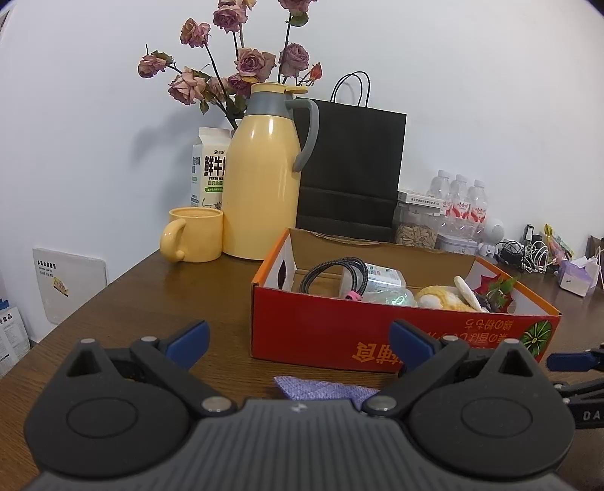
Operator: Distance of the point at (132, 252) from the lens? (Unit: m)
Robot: 0.750
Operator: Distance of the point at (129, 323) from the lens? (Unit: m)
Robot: 0.251
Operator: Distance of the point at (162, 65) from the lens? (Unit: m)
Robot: 0.462
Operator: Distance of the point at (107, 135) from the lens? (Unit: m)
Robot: 0.649
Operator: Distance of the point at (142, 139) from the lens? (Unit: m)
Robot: 0.660
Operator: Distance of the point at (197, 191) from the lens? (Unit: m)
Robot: 0.534
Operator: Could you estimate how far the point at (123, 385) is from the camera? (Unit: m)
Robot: 0.057
